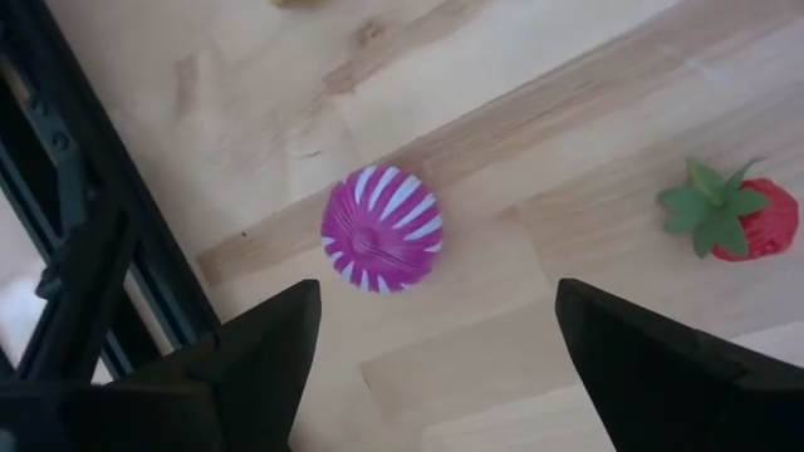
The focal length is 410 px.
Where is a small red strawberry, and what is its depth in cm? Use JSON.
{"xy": [738, 214], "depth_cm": 14.5}
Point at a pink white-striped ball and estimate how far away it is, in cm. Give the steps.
Pixel: (381, 225)
Edge pixels: (356, 284), (408, 174)
Size in pixels = √((408 - 356)² + (284 - 174)²) = 122 px
Actual size ≈ 5.1 cm
Distance from the camera = focal length × actual size / size in pixels = 410 × 5.1 / 122 = 17.1 cm
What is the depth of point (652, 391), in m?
0.071
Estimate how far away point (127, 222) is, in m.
0.212
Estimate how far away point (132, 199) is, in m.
0.218
